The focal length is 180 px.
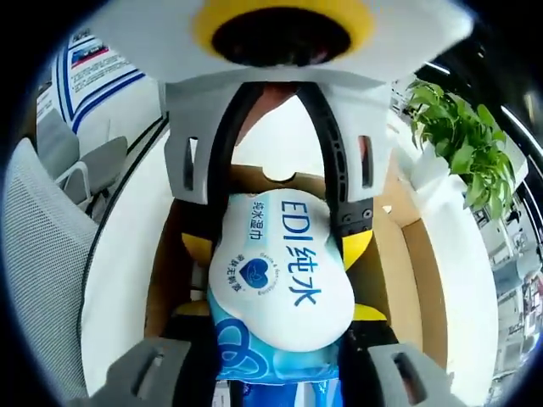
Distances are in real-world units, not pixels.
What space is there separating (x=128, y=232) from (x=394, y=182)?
0.33 meters

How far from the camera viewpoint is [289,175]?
27.9cm

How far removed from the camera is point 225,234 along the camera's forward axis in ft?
0.33

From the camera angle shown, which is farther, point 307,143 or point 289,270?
point 307,143

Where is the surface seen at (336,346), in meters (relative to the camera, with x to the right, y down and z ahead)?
(0.028, 0.062, 0.068)

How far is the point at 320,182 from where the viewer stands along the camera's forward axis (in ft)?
0.51

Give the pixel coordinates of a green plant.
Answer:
[462,136]

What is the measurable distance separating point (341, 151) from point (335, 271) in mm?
61

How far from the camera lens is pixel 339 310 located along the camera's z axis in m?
0.07

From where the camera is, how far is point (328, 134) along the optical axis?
6.8cm

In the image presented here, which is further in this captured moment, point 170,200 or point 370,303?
point 170,200

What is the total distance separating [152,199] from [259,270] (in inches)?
8.36

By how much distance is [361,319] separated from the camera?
0.08 meters

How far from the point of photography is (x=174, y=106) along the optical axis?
0.180 feet

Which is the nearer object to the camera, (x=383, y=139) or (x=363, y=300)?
(x=383, y=139)

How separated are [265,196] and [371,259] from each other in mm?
98

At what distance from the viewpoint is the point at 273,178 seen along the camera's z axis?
267mm

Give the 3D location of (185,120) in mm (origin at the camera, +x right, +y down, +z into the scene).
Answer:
(-40, -42, 60)
